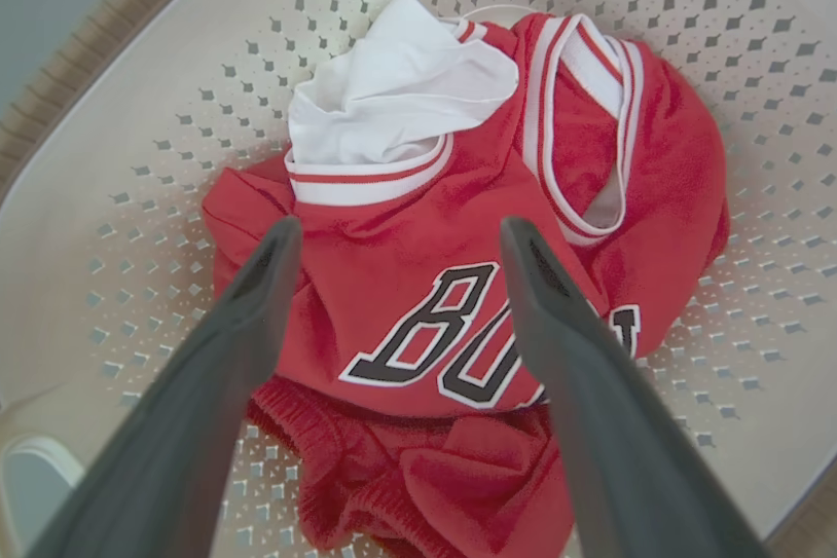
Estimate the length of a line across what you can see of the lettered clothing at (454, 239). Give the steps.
Actual size ≈ 24.8 cm
Endpoints: (302, 527), (574, 15)
Size in the image = √((574 - 302)² + (527 - 15)²) = 580 px
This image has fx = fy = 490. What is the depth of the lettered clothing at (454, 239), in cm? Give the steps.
Distance = focal length · actual size / size in the image = 490 · 24.8 / 580 = 21.0 cm
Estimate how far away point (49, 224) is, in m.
0.154
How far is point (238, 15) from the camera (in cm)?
16.7
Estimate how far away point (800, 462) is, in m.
0.133
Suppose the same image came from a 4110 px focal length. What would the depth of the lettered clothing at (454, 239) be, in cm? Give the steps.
Distance = focal length · actual size / size in the image = 4110 · 24.8 / 580 = 175.7 cm
